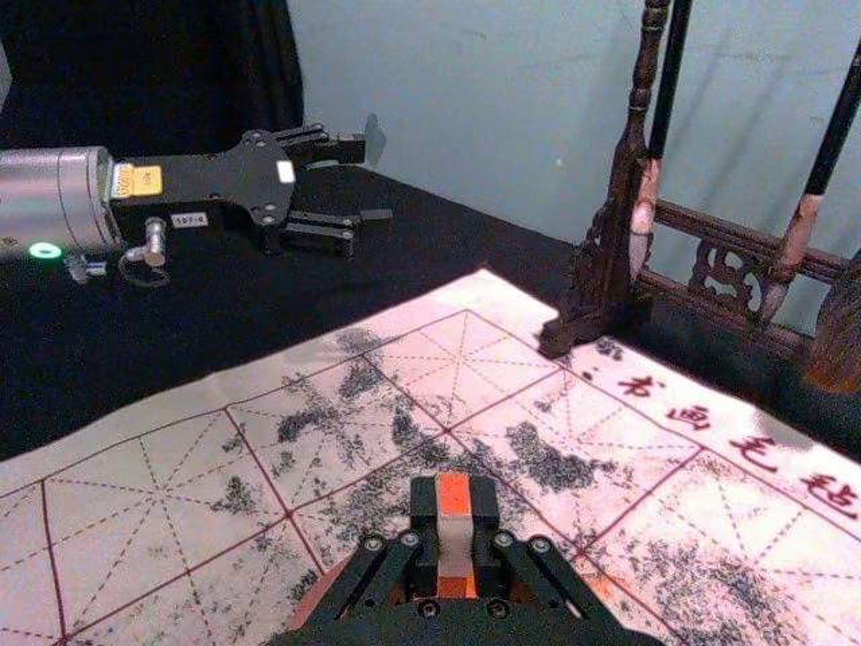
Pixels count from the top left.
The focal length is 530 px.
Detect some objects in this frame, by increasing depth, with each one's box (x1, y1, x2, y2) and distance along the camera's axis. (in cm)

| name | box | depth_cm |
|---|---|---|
| calligraphy brush | [806, 250, 861, 394] | 22.8 |
| calligraphy brush | [759, 42, 861, 326] | 24.5 |
| white calligraphy felt mat | [0, 272, 861, 646] | 26.3 |
| calligraphy brush | [628, 0, 691, 281] | 30.5 |

